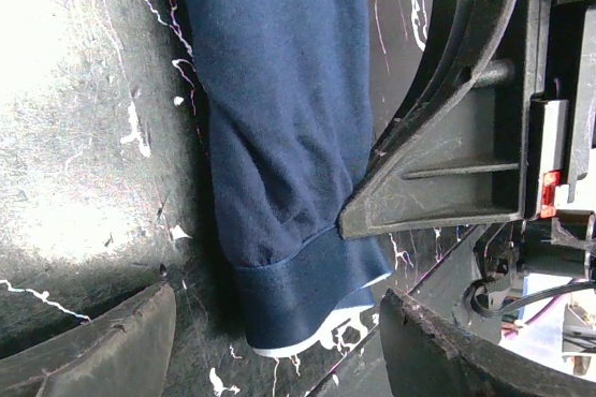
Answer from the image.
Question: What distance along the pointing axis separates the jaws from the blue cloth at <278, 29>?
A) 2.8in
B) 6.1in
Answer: A)

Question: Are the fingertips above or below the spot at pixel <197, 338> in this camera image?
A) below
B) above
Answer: B)

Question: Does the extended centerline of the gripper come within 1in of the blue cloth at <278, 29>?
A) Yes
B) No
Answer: B)

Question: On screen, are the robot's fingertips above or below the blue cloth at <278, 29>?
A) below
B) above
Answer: A)

